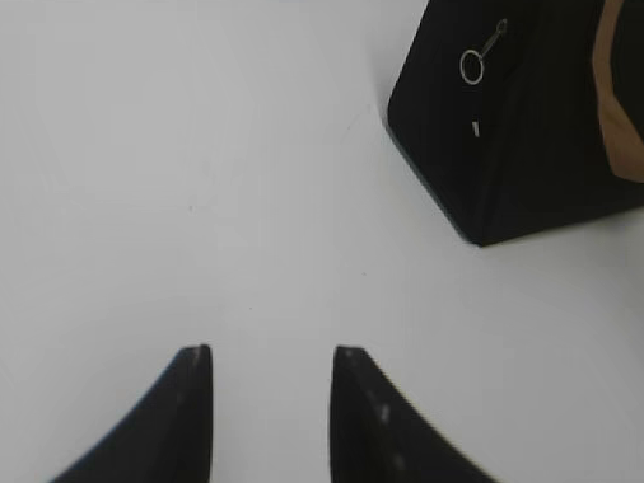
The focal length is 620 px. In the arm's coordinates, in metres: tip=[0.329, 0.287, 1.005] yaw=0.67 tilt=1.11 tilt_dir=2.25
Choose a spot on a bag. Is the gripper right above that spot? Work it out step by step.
Bag: at (526, 93)
Going straight down, the gripper lands: below the picture
Error right in the picture ≈ 0.152 m
Error up in the picture ≈ 0.250 m
Picture right, in the arm's axes = (cos(yaw), sin(yaw)) = (cos(0.67), sin(0.67)) = (0.784, 0.621)
Picture up, in the arm's axes = (-sin(yaw), cos(yaw)) = (-0.621, 0.784)
Move = error right · picture right + error up · picture up = 0.152 · (0.784, 0.621) + 0.250 · (-0.621, 0.784) = (-0.036, 0.290) m
New position = tip + move = (0.329, 0.287) + (-0.036, 0.290) = (0.293, 0.577) m
Distance to move = √((-0.036)² + 0.290²) = 0.292 m
Lined up (within 0.02 m)? 0.292 ≥ 0.02, so no
